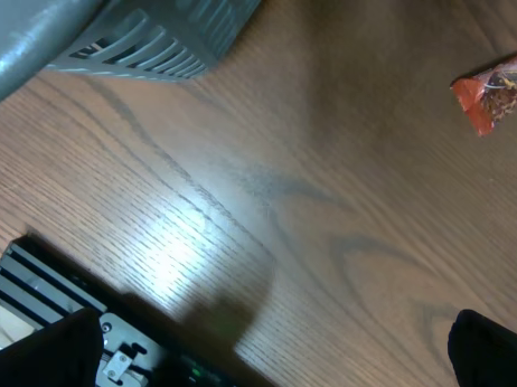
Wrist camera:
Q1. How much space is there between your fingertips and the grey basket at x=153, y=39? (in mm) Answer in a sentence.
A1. The distance separating the grey basket at x=153, y=39 from the fingertips is 119 mm.

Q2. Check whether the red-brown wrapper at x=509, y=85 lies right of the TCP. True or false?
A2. True

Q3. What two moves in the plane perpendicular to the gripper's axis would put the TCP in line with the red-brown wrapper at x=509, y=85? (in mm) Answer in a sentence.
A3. It's 198 mm right and 27 mm up in the gripper's frame.

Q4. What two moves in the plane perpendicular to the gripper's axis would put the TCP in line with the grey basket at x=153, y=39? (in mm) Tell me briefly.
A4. Shift 47 mm left and 67 mm up.

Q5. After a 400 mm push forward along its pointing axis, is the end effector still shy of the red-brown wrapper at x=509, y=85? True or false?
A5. False

